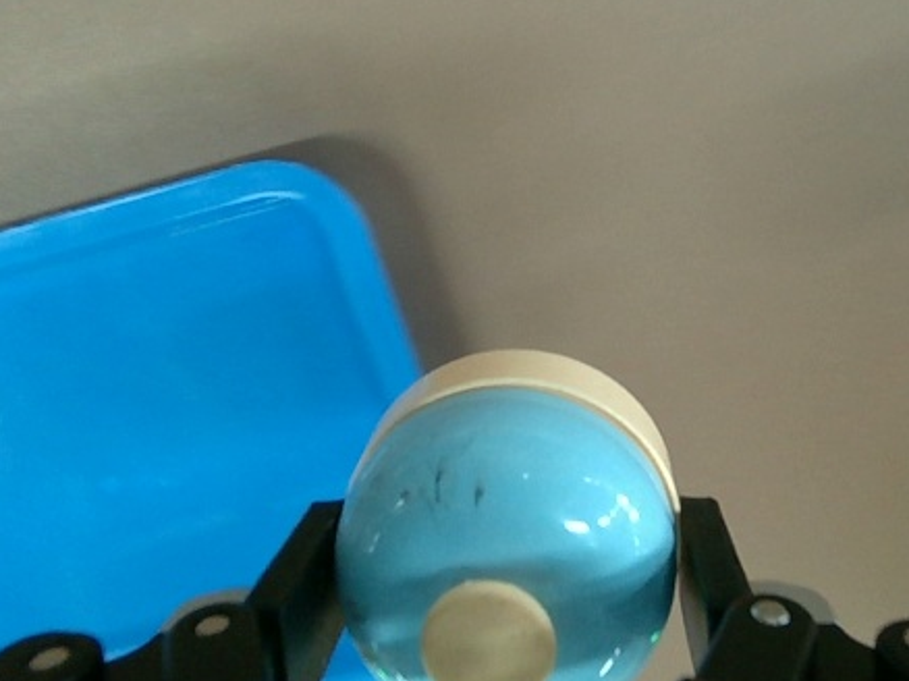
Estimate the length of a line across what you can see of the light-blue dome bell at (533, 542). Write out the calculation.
Actual size ~ 5.6 cm
Endpoints: (337, 542), (677, 542)
Size in the image = 677 - 337 = 340 px
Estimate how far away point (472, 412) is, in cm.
13.2
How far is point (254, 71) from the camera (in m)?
0.32
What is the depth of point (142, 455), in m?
0.37
